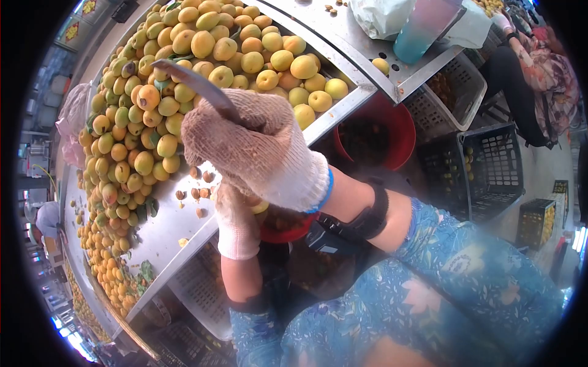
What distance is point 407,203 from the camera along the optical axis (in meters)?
0.201

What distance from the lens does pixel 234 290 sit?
0.710 ft

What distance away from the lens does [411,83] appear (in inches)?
11.07

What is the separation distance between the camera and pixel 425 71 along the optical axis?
0.277 meters

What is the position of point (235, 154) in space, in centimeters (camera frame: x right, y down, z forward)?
(-3.8, -1.4, 9.6)

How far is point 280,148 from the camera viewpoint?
4.39 inches

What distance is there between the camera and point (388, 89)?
0.281 meters

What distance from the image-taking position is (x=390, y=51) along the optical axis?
1.086 ft

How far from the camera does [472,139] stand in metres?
0.664

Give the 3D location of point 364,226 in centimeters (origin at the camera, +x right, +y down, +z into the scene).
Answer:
(5.9, 4.8, 18.5)

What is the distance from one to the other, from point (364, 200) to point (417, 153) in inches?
28.51

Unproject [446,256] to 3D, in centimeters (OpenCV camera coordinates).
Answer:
(15.9, 8.7, 16.0)

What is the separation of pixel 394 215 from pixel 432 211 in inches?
2.69

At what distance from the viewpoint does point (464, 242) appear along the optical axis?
0.501ft
